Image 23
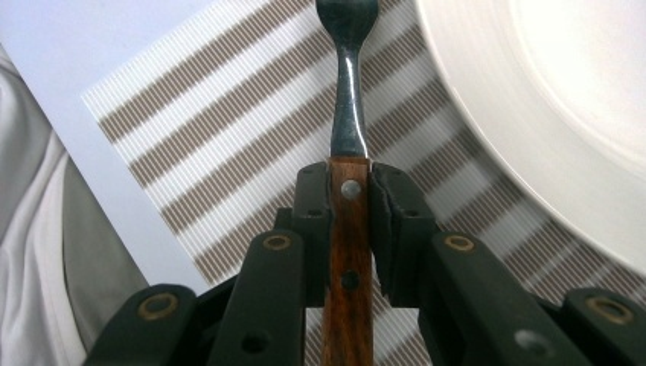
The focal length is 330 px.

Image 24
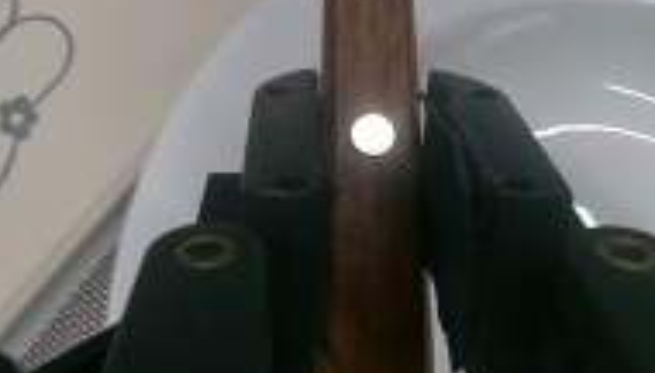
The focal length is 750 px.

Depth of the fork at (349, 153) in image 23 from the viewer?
About 3.8 inches.
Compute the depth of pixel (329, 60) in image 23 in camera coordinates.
The depth is 5.2 inches.
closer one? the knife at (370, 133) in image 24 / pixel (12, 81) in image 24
The closer one is the knife at (370, 133) in image 24.
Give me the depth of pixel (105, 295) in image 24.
Estimated at 7.5 inches.
